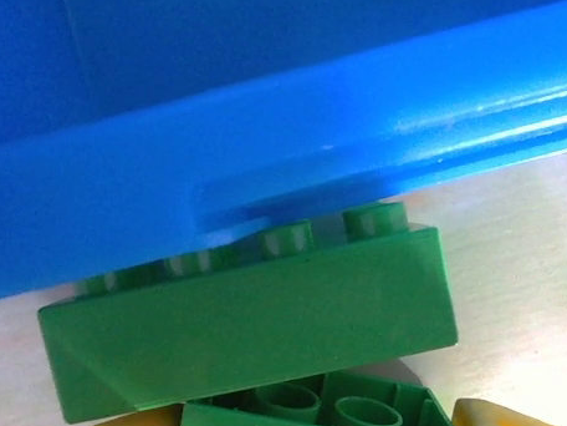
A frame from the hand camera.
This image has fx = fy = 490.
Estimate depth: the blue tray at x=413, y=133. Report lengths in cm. The blue tray at x=413, y=133 lies at roughly 5.0 centimetres from the camera.
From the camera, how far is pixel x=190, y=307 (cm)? Pixel x=190, y=307 is at a depth of 7.5 centimetres.
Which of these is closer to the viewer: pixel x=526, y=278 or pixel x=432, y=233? Between pixel x=526, y=278 and pixel x=432, y=233, the one that comes first in depth is pixel x=432, y=233.
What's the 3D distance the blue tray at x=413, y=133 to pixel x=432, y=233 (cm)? Going straight from the blue tray at x=413, y=133 to pixel x=432, y=233 covers 2.8 centimetres.
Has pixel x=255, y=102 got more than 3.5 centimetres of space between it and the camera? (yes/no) yes
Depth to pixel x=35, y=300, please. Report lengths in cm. The depth of pixel x=35, y=300 is 10.8 centimetres.
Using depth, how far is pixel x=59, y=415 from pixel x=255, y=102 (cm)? Pixel x=59, y=415 and pixel x=255, y=102 are 9.4 centimetres apart.
